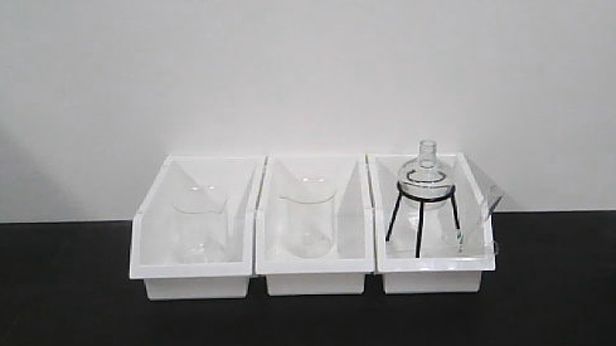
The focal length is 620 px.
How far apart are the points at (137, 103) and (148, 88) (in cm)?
3.0
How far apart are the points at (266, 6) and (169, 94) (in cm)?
20.0
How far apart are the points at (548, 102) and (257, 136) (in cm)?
45.8
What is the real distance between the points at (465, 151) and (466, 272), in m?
0.240
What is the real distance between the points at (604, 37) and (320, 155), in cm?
46.9
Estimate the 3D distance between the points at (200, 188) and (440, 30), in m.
0.444
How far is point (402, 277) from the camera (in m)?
0.822
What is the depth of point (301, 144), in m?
0.978
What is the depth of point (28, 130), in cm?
95.3
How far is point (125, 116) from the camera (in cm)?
95.0
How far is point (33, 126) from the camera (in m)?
0.952
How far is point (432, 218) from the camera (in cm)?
100.0
